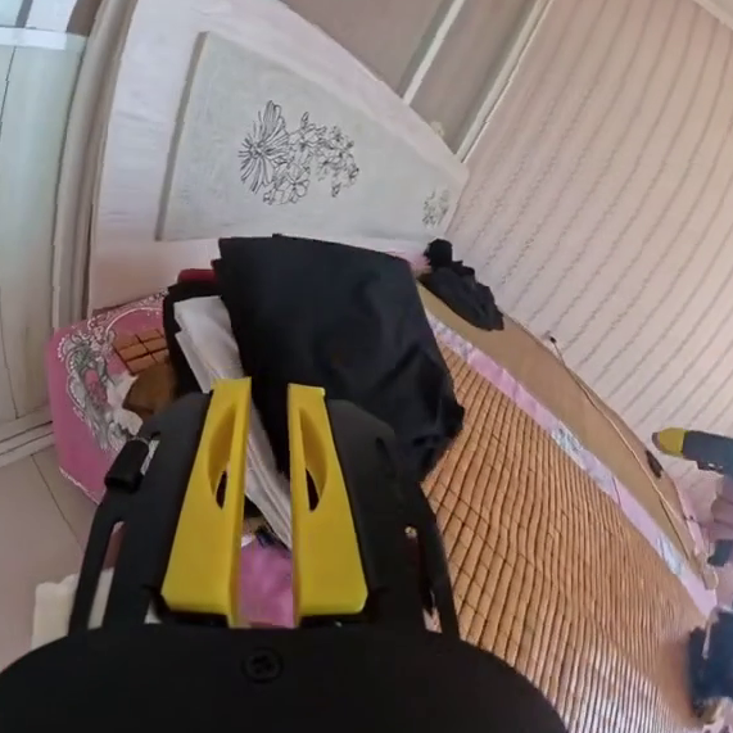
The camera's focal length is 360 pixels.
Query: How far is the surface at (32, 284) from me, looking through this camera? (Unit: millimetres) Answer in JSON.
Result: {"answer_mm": 540}
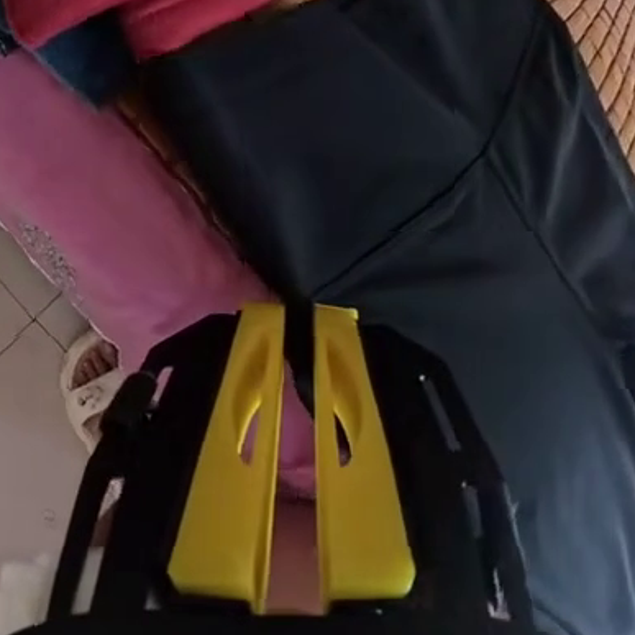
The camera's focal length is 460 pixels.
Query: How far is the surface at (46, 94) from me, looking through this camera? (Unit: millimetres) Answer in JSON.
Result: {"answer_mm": 171}
